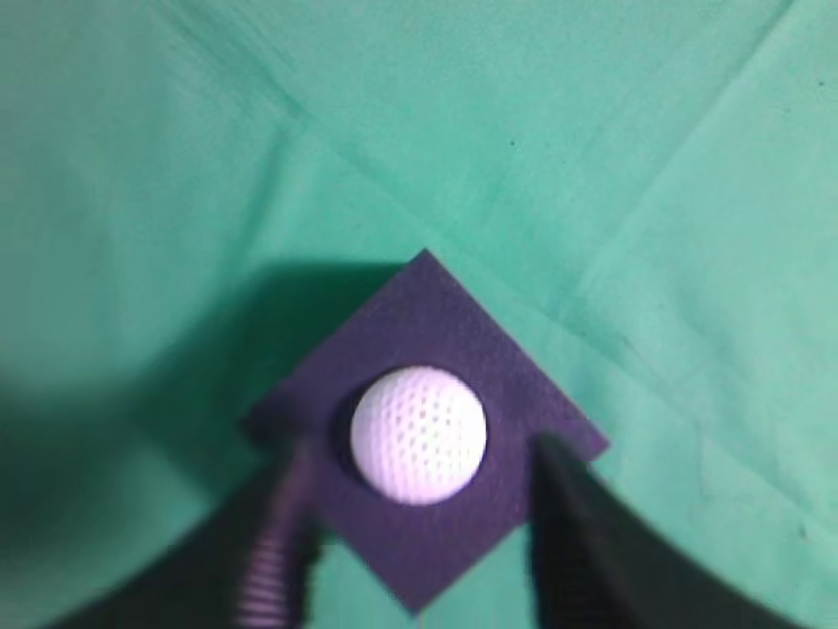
To pick up the ball, how wide is it across, in centimeters? Reply in plain English.
=> About 4.0 cm, judging by the image.
Give me the depth of the ball. In centimeters, please. Reply in plain English.
=> I'd say 18.0 cm.
